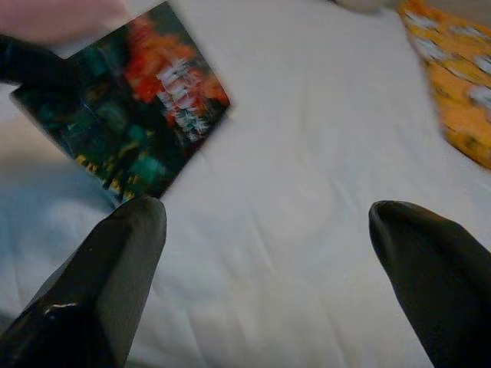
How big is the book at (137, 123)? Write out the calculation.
Physical size ≈ 14.1 cm
Edge pixels: (88, 46), (174, 179)
Apparent size = √((174 - 88)² + (179 - 46)²) = 158 px
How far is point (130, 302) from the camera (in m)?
0.073
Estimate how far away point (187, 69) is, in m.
0.339
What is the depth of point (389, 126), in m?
0.450
